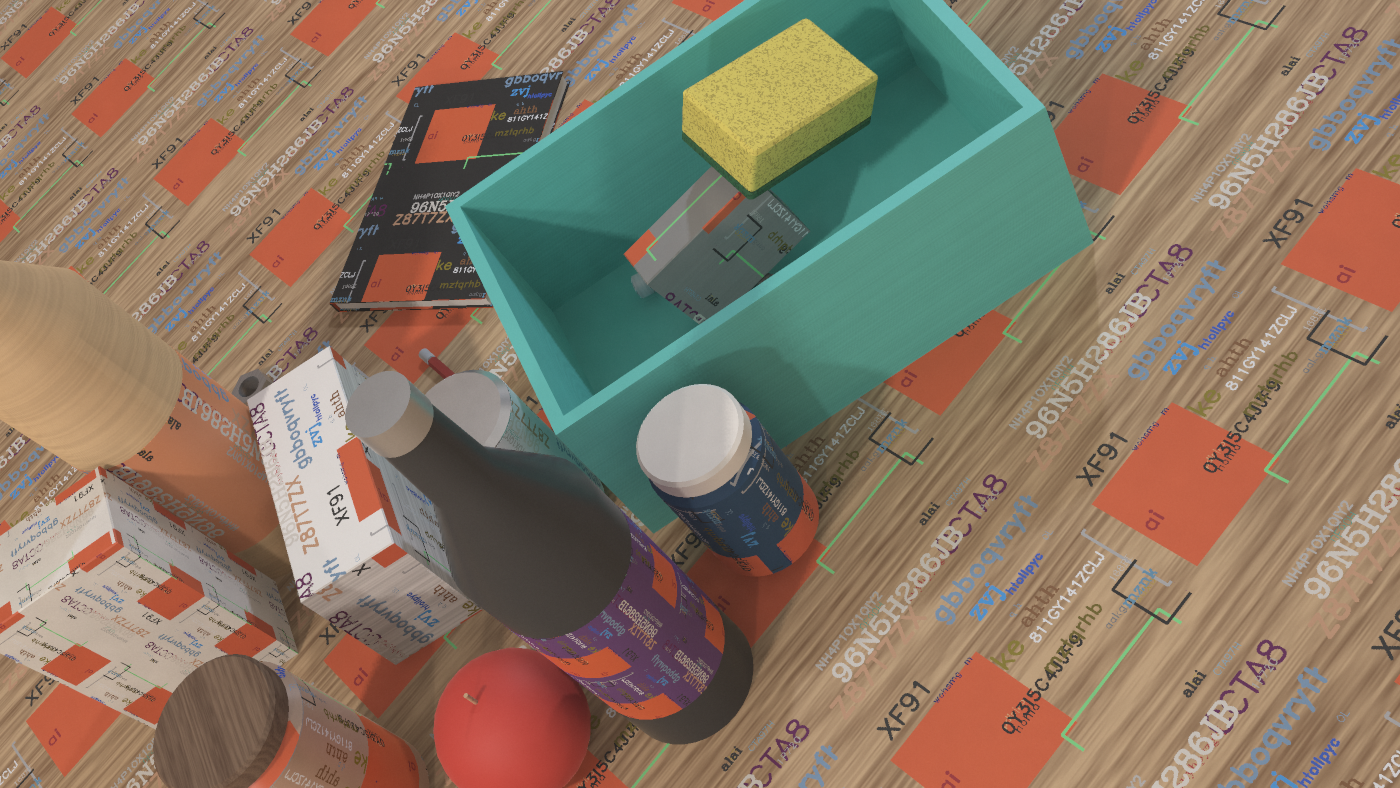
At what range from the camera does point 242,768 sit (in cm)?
74.8

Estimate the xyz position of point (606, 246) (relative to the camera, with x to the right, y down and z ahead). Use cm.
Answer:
(-6.0, -9.4, 99.5)

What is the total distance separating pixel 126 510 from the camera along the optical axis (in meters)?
0.869

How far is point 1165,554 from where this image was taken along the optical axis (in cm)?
76.6

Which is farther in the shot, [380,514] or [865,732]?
[380,514]

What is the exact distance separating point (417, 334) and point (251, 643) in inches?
9.51

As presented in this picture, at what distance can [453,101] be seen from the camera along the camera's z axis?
3.788 ft

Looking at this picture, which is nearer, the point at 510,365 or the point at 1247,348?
the point at 1247,348

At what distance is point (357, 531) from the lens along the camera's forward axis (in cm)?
86.0

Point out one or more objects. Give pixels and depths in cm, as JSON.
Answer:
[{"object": "jar", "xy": [727, 480], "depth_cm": 77.3}, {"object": "bottle", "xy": [564, 568], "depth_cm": 67.2}]

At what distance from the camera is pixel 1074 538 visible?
79.0cm

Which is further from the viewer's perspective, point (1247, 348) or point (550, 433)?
point (550, 433)

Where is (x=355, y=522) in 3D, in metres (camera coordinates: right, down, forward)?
(-0.192, 0.071, 0.864)

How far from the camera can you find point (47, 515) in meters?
0.869

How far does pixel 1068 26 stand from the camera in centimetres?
96.4

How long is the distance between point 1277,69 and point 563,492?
496mm

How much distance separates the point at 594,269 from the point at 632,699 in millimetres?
333

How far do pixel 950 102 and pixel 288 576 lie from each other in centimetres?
51.6
